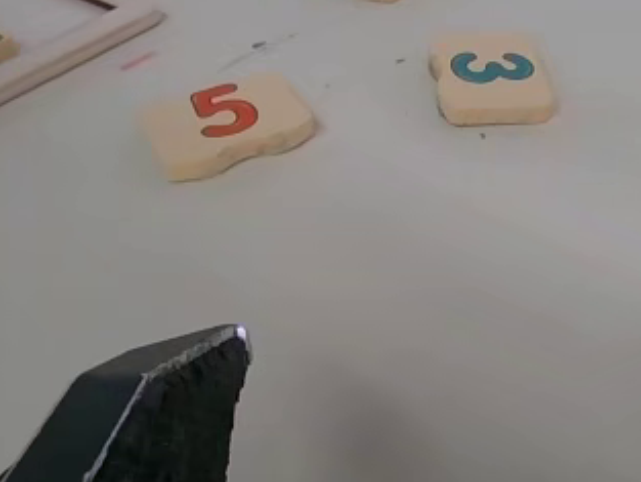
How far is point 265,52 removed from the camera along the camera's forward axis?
220mm

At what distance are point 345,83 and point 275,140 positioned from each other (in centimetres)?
3.2

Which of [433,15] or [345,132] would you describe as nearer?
[345,132]

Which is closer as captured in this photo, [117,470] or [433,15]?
[117,470]

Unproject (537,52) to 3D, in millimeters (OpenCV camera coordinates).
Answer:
(56, -49, 206)

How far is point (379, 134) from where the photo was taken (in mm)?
189

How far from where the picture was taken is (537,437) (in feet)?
0.40

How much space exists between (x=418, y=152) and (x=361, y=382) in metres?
0.07

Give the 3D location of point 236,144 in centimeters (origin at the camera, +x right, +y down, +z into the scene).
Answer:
(-1.8, -2.1, 18.2)

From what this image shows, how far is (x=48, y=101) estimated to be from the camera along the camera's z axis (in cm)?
20.8

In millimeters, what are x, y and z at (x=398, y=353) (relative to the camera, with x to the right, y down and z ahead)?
(14, 20, 138)

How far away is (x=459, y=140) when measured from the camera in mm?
185

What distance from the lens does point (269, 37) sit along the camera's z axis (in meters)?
0.23

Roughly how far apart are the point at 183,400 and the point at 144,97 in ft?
0.45

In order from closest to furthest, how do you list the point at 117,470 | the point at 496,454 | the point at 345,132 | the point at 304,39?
1. the point at 117,470
2. the point at 496,454
3. the point at 345,132
4. the point at 304,39

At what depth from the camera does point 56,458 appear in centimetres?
6.7

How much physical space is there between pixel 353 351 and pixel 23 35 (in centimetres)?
14.5

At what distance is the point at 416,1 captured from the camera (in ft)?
0.78

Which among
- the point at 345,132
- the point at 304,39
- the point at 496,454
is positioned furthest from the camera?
the point at 304,39

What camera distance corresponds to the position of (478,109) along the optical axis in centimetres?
18.7

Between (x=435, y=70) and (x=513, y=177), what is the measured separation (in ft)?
0.15

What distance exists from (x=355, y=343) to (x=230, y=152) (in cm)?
6.1
